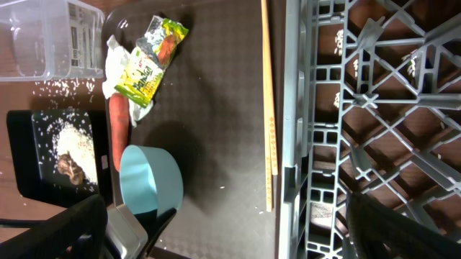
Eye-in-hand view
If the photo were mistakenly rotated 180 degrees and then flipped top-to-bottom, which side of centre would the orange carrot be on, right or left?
right
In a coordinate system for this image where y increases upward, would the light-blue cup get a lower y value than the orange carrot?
yes
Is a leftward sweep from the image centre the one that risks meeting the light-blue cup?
yes
